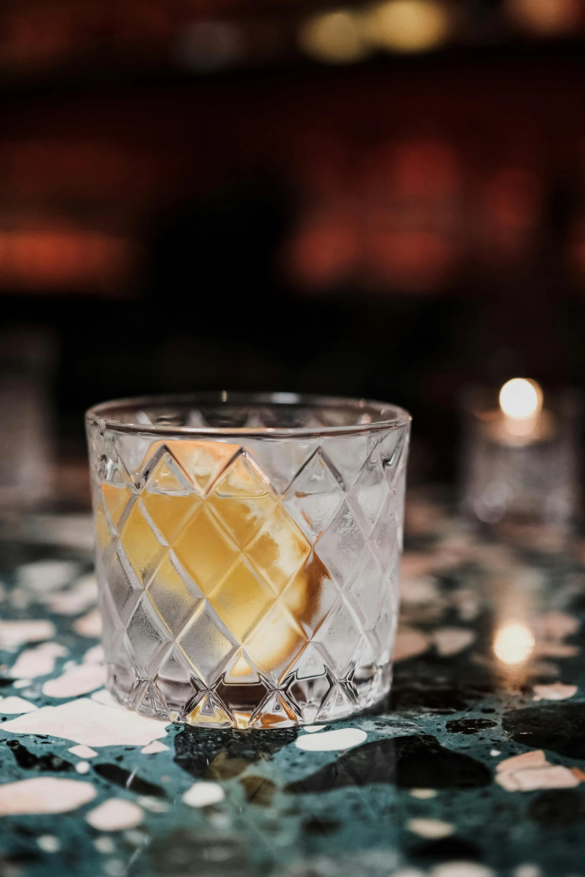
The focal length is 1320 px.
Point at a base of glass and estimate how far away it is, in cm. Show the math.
Position in the image: (255, 700)
Edges: (121, 702), (387, 692)
Size in the image = sqrt((387 - 121)^2 + (702 - 692)^2) = 266 px
Real size: about 6.7 cm
Depth = focal length * real size / size in the image = 1320 * 6.7 / 266 = 33.2 cm
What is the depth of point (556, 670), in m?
0.38
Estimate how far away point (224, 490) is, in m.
0.33
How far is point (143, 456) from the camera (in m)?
0.33
